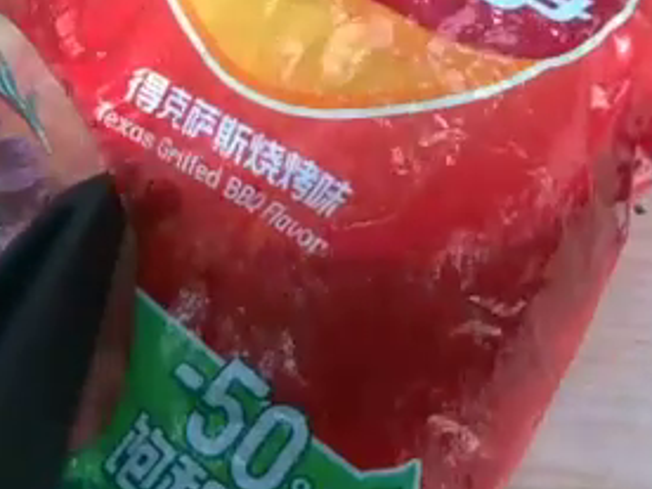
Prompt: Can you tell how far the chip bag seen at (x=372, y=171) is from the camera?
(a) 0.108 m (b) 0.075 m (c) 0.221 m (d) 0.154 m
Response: (a)

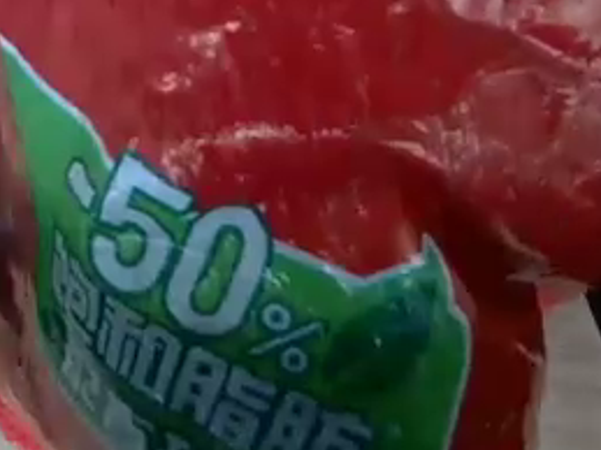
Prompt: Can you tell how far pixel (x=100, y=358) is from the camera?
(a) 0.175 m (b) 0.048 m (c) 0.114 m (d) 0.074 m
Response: (d)

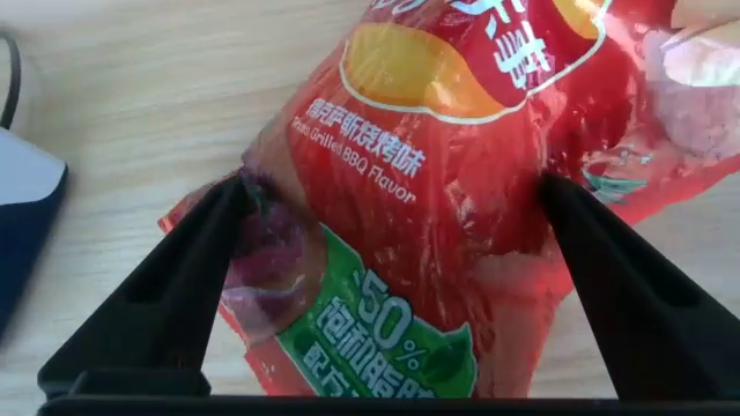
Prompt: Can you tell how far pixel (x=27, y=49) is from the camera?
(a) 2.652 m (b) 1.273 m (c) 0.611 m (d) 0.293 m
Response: (d)

